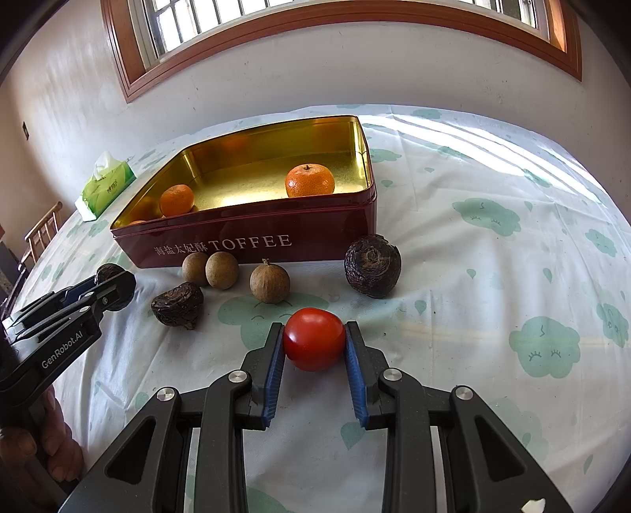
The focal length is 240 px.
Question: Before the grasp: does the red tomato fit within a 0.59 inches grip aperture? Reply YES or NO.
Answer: NO

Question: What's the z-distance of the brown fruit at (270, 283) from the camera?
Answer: around 5.4 inches

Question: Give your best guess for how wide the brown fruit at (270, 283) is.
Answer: around 1.0 inches

